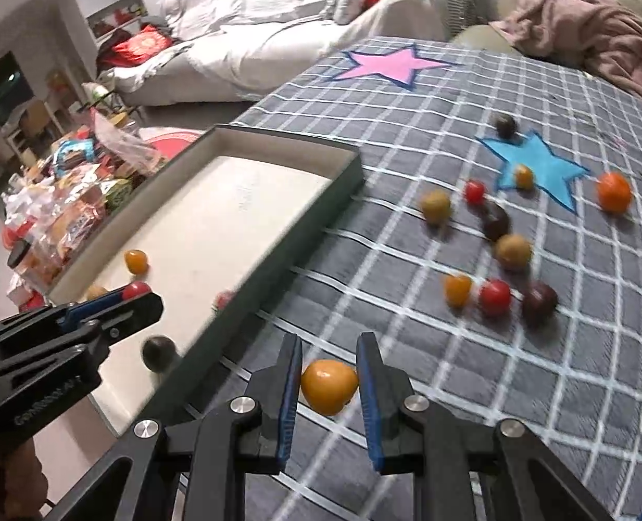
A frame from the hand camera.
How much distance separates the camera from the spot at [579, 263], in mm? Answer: Roughly 189 mm
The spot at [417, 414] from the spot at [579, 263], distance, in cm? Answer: Roughly 21.6 cm
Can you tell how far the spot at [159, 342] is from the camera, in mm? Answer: Roughly 200 mm
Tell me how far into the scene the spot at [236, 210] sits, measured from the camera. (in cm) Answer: Roughly 29.6 cm
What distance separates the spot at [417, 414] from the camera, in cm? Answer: Roughly 6.9 cm
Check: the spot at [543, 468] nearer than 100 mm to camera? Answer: Yes
